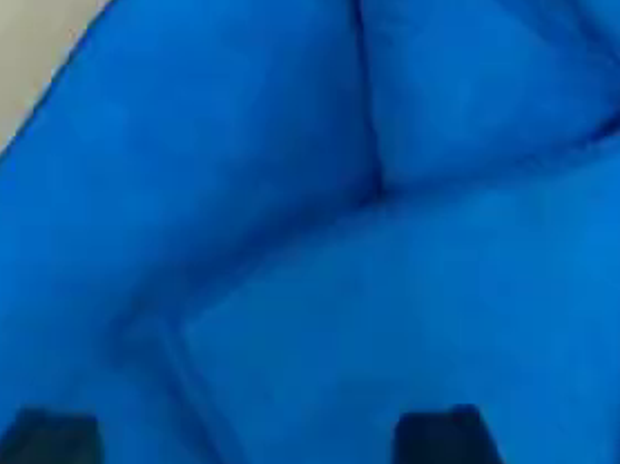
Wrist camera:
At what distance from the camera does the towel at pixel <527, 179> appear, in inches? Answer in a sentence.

Its depth is about 8.9 in.

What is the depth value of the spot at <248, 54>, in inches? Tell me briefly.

Looks like 8.5 in.

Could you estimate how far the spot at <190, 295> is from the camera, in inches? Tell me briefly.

About 8.9 in from the camera.

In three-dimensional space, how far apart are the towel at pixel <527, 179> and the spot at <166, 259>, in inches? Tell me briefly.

Around 3.8 in, point to point.

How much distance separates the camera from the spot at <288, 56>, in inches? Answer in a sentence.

It's 8.5 in away.

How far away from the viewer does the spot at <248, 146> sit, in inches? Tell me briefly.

8.7 in or so.

